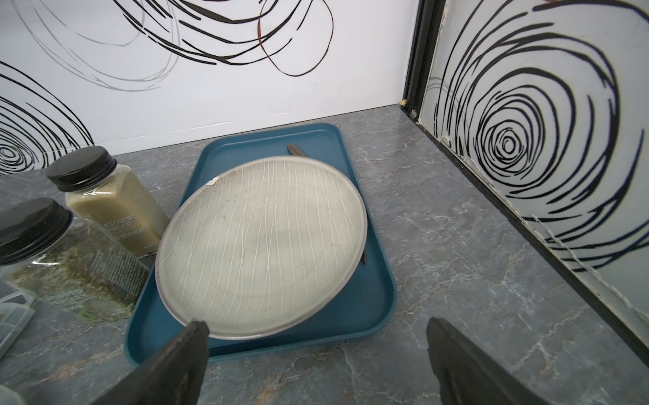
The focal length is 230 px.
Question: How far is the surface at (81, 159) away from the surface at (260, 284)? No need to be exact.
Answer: 18 cm.

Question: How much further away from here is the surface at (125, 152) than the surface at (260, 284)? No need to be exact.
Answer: 24 cm.

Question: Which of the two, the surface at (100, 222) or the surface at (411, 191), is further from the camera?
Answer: The surface at (411, 191).

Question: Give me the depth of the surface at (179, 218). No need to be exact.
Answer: 25 cm.

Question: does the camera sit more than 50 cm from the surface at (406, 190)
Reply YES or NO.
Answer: NO.

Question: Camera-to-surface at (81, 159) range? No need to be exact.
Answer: 19 cm.

